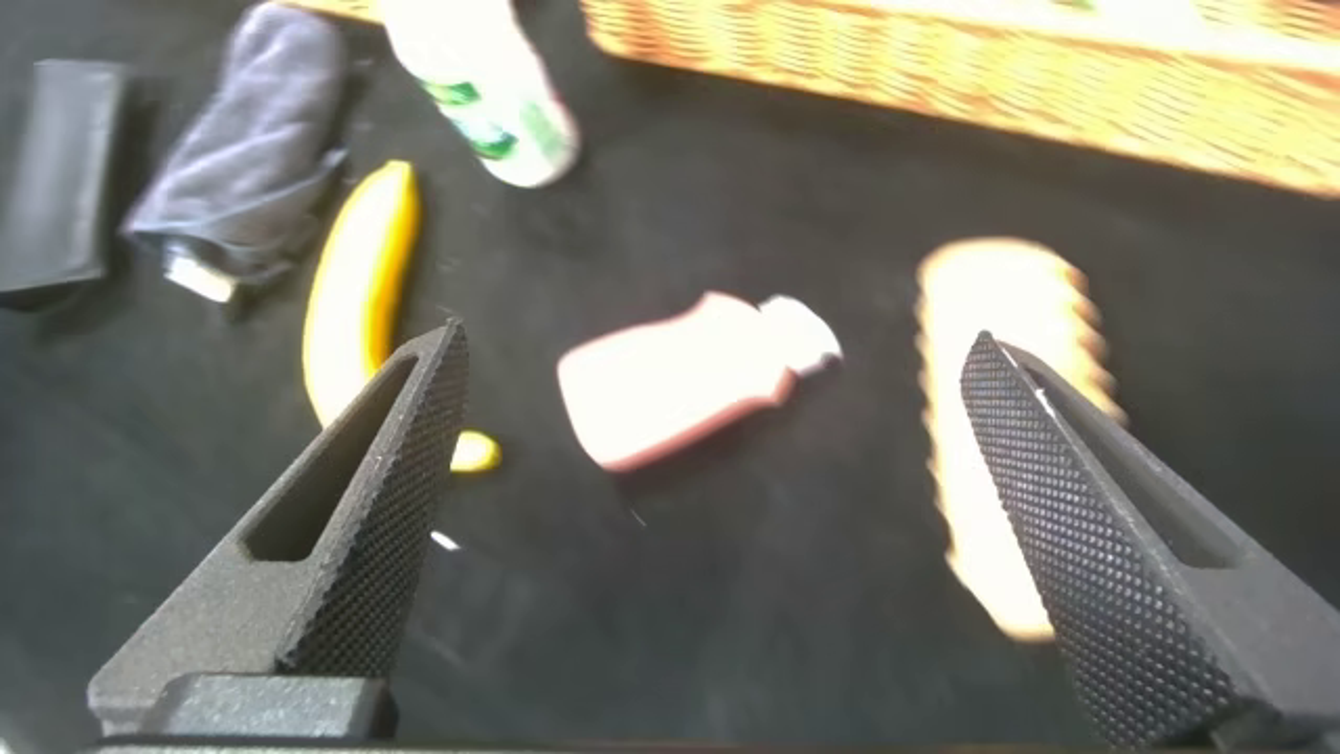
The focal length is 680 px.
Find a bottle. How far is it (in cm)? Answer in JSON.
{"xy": [662, 380], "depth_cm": 28.1}
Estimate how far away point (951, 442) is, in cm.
25.8
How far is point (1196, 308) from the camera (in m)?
0.270
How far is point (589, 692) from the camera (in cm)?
28.6
